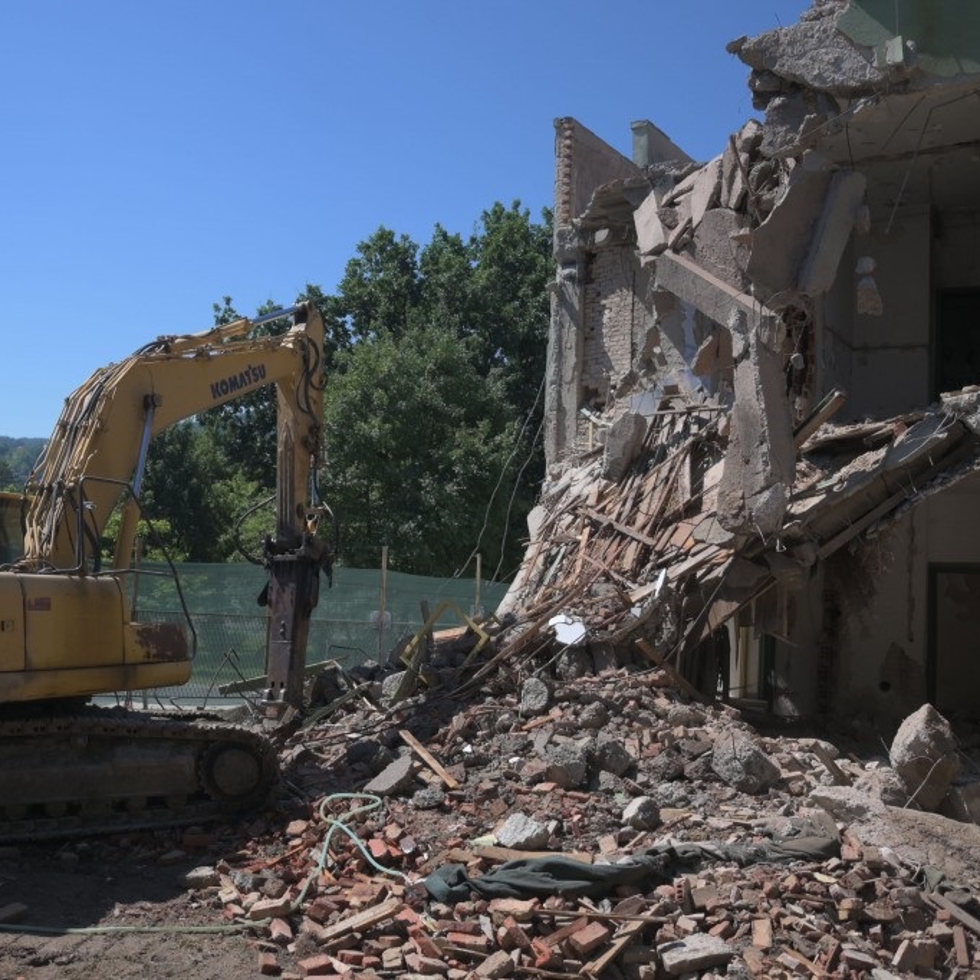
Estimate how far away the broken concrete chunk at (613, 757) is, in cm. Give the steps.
Endpoints: (590, 759), (636, 759)
Physical span ≈ 34.2 cm
Span in pixels = 636 - 590 = 46 px
Focal length ≈ 1210 px
Depth = focal length × physical span / span in pixels = 1210 × 34.2 / 46 = 899.6 cm
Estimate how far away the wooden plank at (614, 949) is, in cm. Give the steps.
Endpoints: (642, 920), (587, 978)
Physical span ≈ 42.6 cm
Span in pixels = √((642 - 587)² + (978 - 920)²) = 80 px
Depth = focal length × physical span / span in pixels = 1210 × 42.6 / 80 = 644.3 cm
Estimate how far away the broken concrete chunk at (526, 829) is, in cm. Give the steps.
Endpoints: (493, 832), (551, 832)
Physical span ≈ 37.7 cm
Span in pixels = 551 - 493 = 58 px
Depth = focal length × physical span / span in pixels = 1210 × 37.7 / 58 = 786.5 cm
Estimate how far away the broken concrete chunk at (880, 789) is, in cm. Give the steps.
Endpoints: (858, 775), (907, 803)
Physical span ≈ 38.4 cm
Span in pixels = √((907 - 858)² + (803 - 775)²) = 56 px
Depth = focal length × physical span / span in pixels = 1210 × 38.4 / 56 = 829.7 cm
